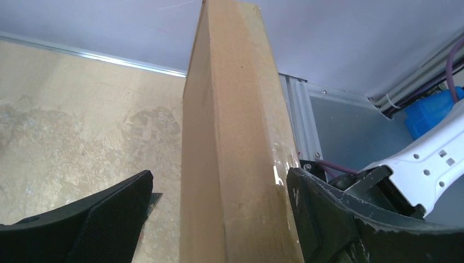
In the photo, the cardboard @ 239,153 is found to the right of the gripper.
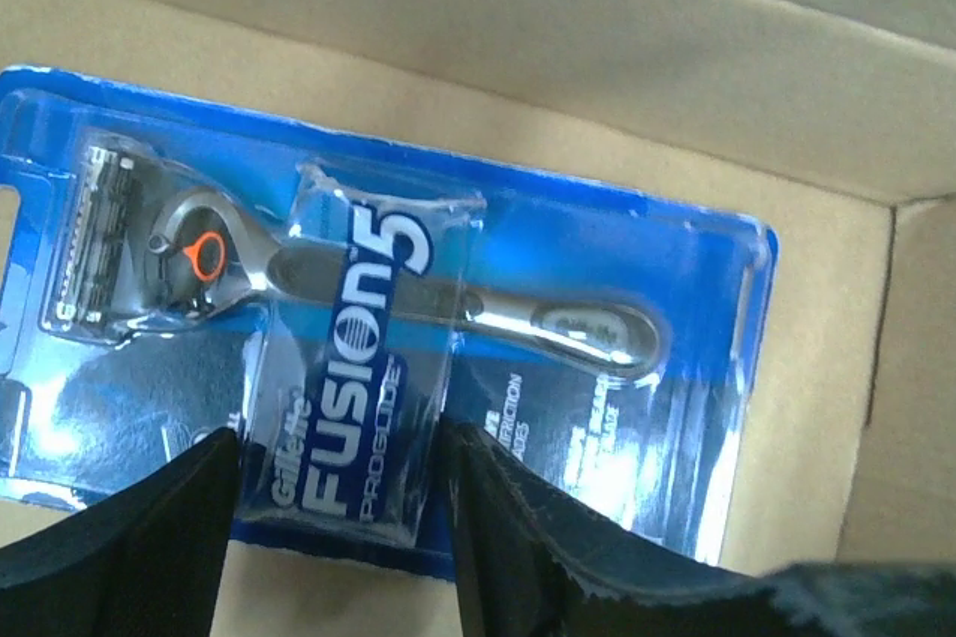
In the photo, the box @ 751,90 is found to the right of the gripper.
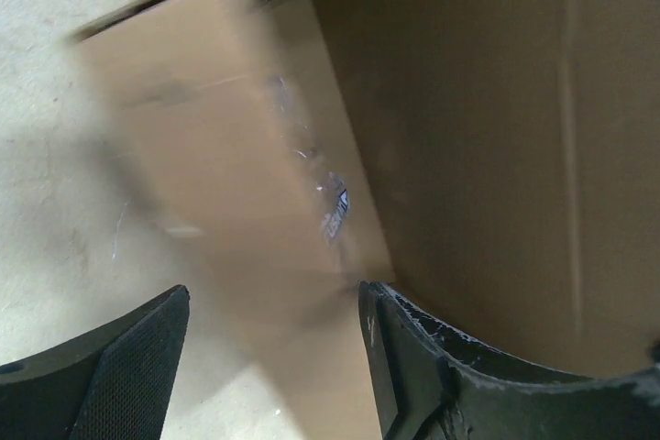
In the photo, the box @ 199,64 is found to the left of the gripper.
